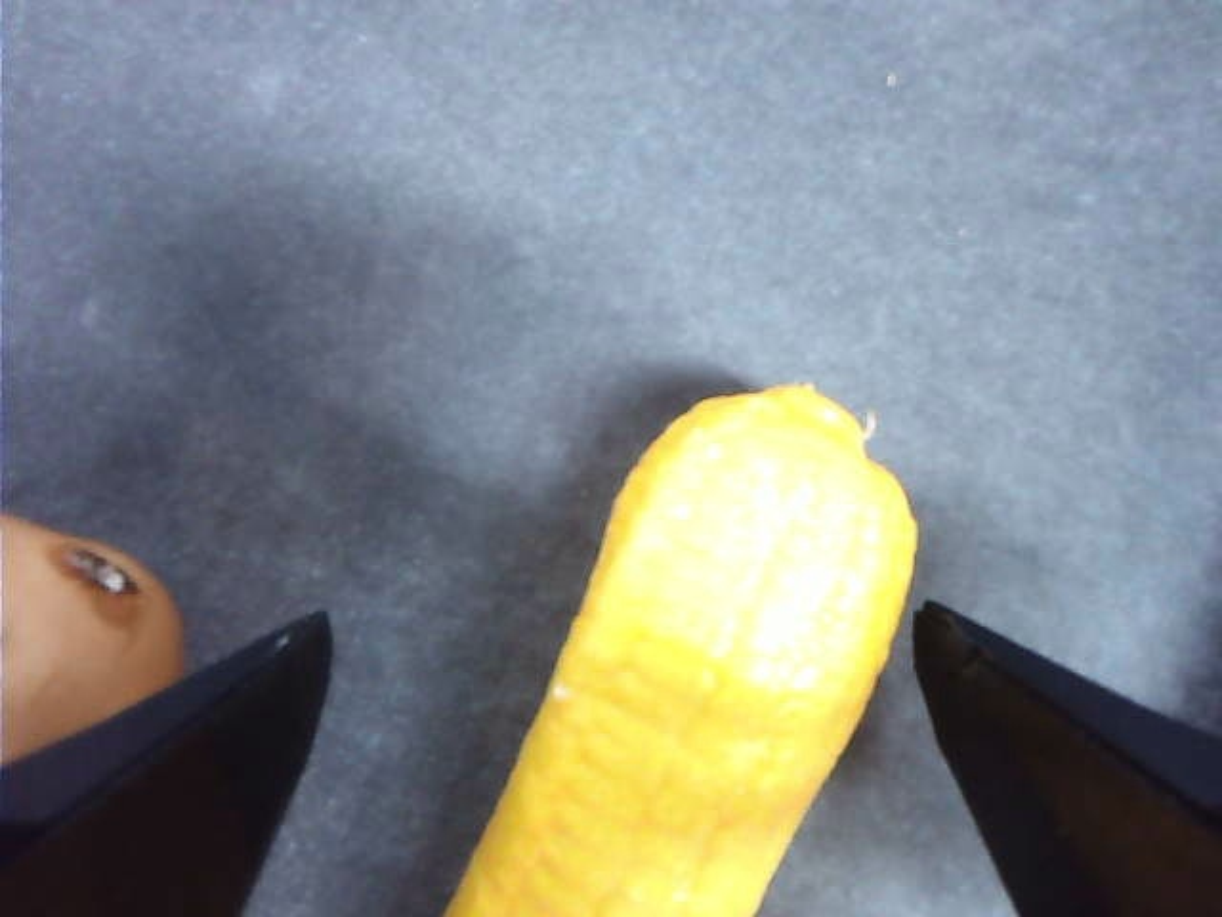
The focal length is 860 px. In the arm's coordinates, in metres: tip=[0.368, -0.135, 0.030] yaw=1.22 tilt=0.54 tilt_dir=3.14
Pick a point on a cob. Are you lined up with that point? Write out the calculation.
Cob: at (716, 652)
Going straight down, the gripper lands at: (624, 635)
Error right in the picture ≈ 0.016 m
Error up in the picture ≈ 0.000 m
Picture right, in the arm's axes = (cos(yaw), sin(yaw)) = (cos(1.22), sin(1.22)) = (0.344, 0.939)
Picture up, in the arm's axes = (-sin(yaw), cos(yaw)) = (-0.939, 0.344)
Move = error right · picture right + error up · picture up = 0.016 · (0.344, 0.939) + 0.000 · (-0.939, 0.344) = (0.006, 0.015) m
Target = tip + move = (0.368, -0.135) + (0.006, 0.015) = (0.374, -0.120) m
Distance to move = √(0.006² + 0.015²) = 0.016 m
Lined up (within 0.02 m)? 0.016 < 0.02, so yes
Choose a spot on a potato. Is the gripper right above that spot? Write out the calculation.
Potato: at (77, 640)
Going straight down, the gripper lands at: (624, 635)
Error right in the picture ≈ -0.072 m
Error up in the picture ≈ 0.000 m
Picture right, in the arm's axes = (cos(yaw), sin(yaw)) = (cos(1.22), sin(1.22)) = (0.344, 0.939)
Picture up, in the arm's axes = (-sin(yaw), cos(yaw)) = (-0.939, 0.344)
Move = error right · picture right + error up · picture up = -0.072 · (0.344, 0.939) + 0.000 · (-0.939, 0.344) = (-0.025, -0.068) m
Target = tip + move = (0.368, -0.135) + (-0.025, -0.068) = (0.343, -0.203) m
Distance to move = √((-0.025)² + (-0.068)²) = 0.072 m
Lined up (within 0.02 m)? 0.072 ≥ 0.02, so no
